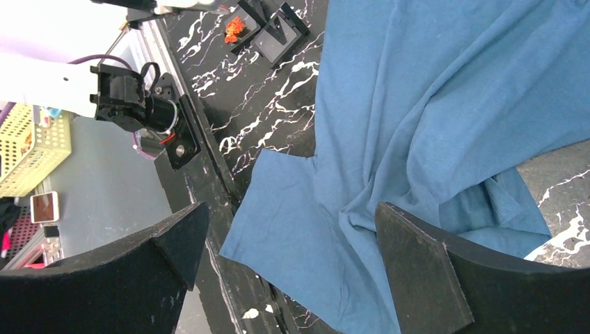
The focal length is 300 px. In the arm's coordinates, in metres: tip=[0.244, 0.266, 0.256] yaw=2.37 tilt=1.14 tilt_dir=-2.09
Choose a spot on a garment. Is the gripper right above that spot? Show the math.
Garment: at (453, 79)
Where the gripper would land: (384, 220)
Gap right in the image ≈ 0.090 m
Gap up in the image ≈ 0.144 m
Image right, in the arm's axes = (cos(yaw), sin(yaw)) = (cos(2.37), sin(2.37)) = (-0.717, 0.697)
Image up, in the arm's axes = (-sin(yaw), cos(yaw)) = (-0.697, -0.717)
Move = gap right × image right + gap up × image up = 0.090 × (-0.717, 0.697) + 0.144 × (-0.697, -0.717) = (-0.165, -0.041) m
Target = tip + move = (0.244, 0.266) + (-0.165, -0.041) = (0.079, 0.225) m
Distance to move = √((-0.165)² + (-0.041)²) = 0.170 m
Lined up (within 0.02 m)? 0.170 ≥ 0.02, so no
